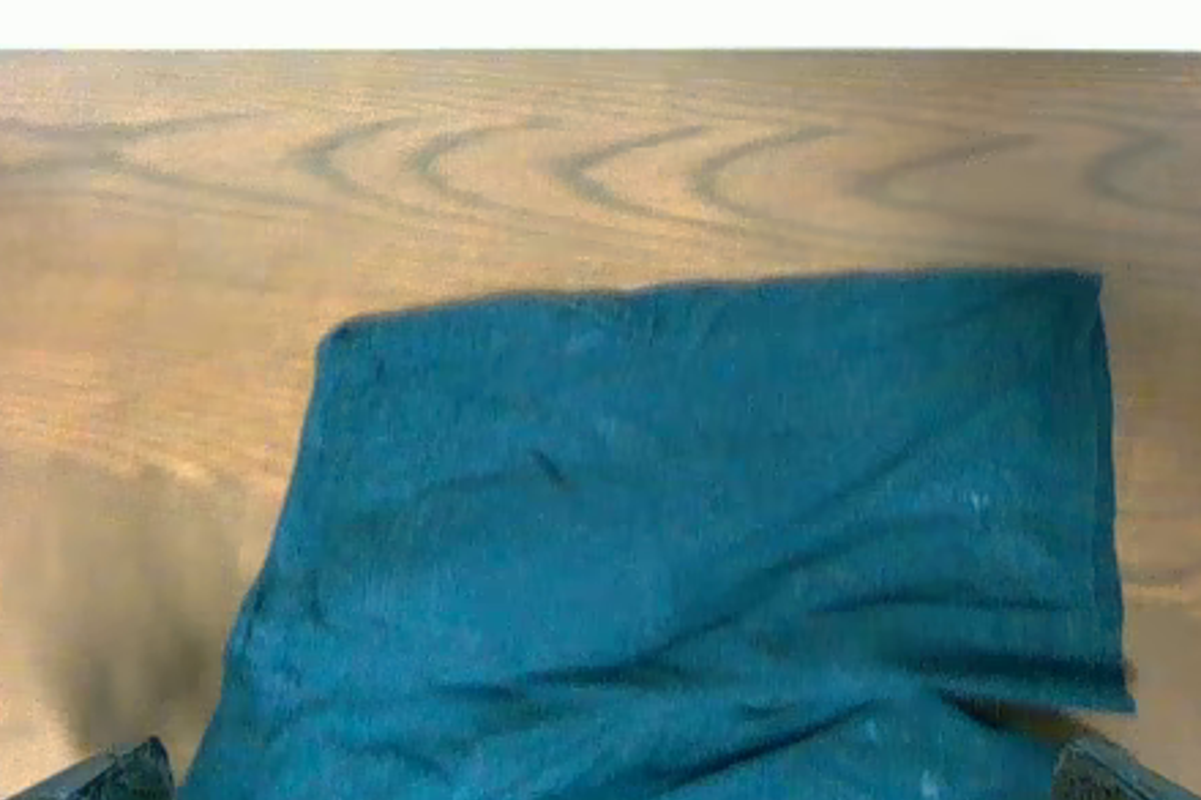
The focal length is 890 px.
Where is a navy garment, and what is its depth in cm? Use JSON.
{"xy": [697, 520], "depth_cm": 52.3}
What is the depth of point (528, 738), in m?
0.500
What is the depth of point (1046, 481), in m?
0.492
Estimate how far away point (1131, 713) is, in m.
0.458
